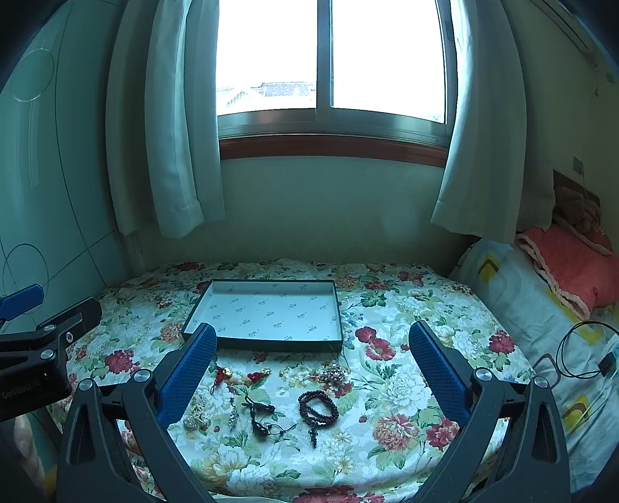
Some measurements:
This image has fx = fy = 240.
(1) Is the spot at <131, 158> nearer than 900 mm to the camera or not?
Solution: Yes
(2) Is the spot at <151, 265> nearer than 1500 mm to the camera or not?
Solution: Yes
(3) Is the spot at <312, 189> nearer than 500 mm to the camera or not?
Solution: No
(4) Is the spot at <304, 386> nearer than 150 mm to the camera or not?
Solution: No
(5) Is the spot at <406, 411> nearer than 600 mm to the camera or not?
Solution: Yes
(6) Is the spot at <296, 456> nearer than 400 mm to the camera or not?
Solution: Yes
